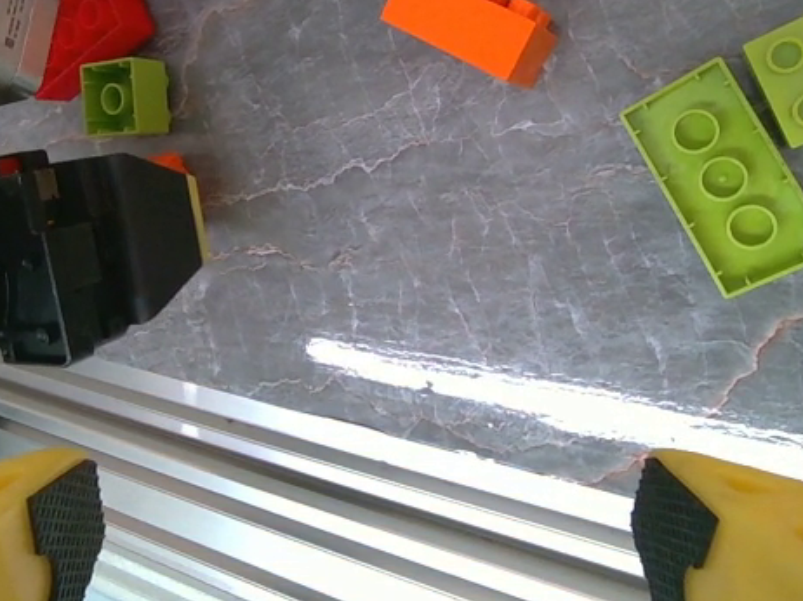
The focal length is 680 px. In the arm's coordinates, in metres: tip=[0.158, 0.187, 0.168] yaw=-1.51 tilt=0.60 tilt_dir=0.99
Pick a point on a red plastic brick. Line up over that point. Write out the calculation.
Red plastic brick: pixel (103, 25)
Going straight down, the gripper lands at: (587, 283)
Gap right in the picture ≈ -0.197 m
Gap up in the picture ≈ 0.098 m
Picture right, in the arm's axes = (cos(yaw), sin(yaw)) = (cos(-1.51), sin(-1.51)) = (0.061, -0.998)
Picture up, in the arm's axes = (-sin(yaw), cos(yaw)) = (0.998, 0.061)
Move = gap right · picture right + gap up · picture up = -0.197 · (0.061, -0.998) + 0.098 · (0.998, 0.061) = (0.086, 0.203) m
Target = tip + move = (0.158, 0.187) + (0.086, 0.203) = (0.244, 0.390) m
Length of the move = √(0.086² + 0.203²) = 0.220 m
Lined up before the move (within 0.02 m)? 0.220 ≥ 0.02, so no
